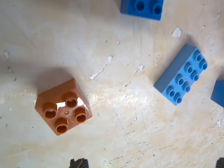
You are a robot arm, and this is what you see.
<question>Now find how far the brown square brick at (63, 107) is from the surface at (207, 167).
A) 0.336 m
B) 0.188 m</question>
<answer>A</answer>
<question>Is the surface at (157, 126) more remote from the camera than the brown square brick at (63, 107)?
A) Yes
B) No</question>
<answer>A</answer>
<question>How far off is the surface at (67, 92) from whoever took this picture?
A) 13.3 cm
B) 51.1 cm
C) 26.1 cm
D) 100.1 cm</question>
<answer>A</answer>
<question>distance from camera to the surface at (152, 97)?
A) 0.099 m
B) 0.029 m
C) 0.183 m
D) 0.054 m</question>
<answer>C</answer>
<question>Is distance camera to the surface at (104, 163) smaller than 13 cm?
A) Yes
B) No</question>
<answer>B</answer>
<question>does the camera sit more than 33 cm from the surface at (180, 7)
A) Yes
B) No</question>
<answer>B</answer>
